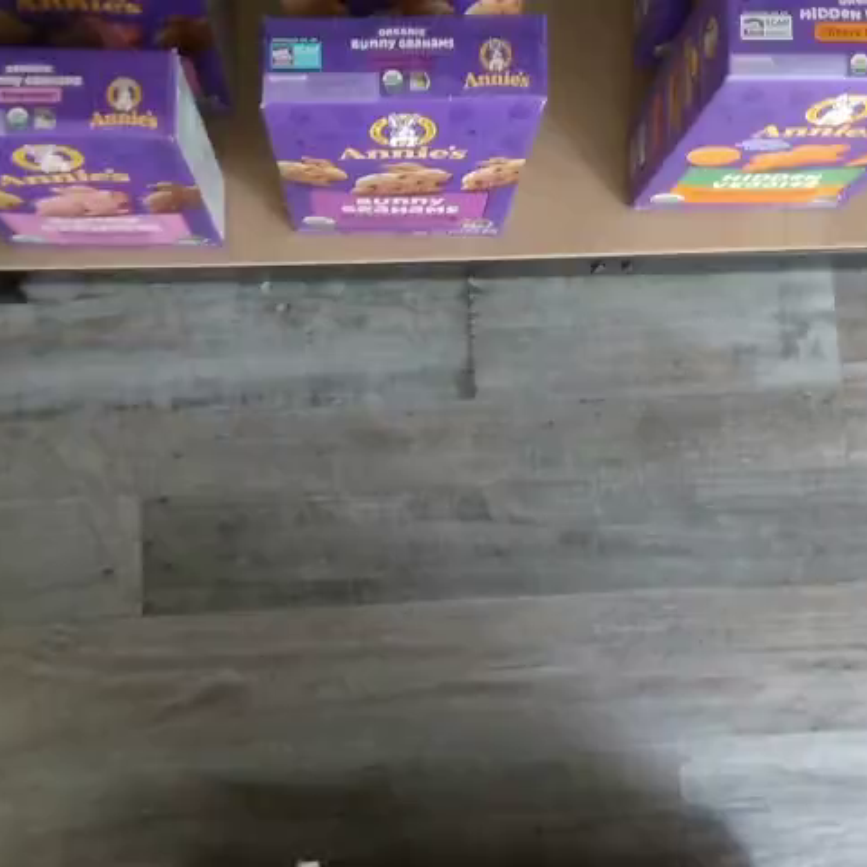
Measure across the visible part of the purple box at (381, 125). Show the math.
Real size ≈ 13.6 cm
Edge pixels: (268, 125), (537, 125)
Apparent size = 537 - 268 = 269 px
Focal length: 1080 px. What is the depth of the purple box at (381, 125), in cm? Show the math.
Depth = focal length × real size / apparent size = 1080 × 13.6 / 269 = 54.6 cm
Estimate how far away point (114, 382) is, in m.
0.784
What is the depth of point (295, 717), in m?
0.750
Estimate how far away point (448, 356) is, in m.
0.786
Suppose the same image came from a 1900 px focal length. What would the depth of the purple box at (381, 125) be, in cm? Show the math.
Depth = focal length × real size / apparent size = 1900 × 13.6 / 269 = 96.1 cm
